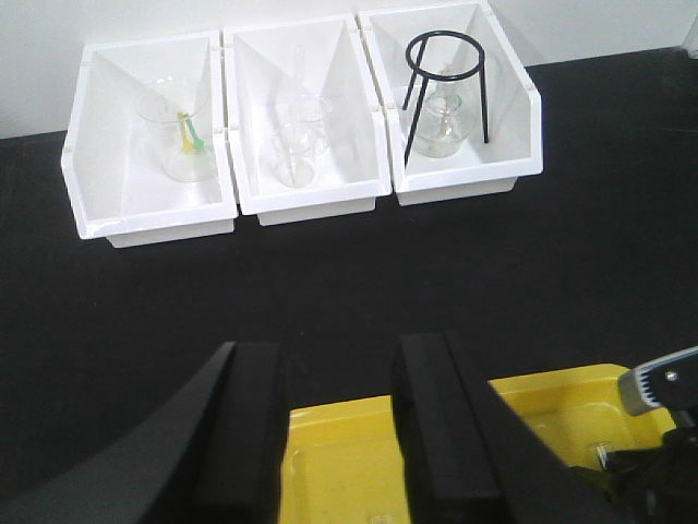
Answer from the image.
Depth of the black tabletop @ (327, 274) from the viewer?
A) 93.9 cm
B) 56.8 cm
B
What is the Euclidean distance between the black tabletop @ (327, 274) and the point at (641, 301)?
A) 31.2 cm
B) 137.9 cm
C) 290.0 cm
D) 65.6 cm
A
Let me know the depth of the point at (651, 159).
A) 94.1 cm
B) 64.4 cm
B
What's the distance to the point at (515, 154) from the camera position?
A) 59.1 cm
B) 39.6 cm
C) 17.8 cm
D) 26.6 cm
A
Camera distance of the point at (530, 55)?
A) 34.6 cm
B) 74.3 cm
B
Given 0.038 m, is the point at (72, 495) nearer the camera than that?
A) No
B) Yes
A
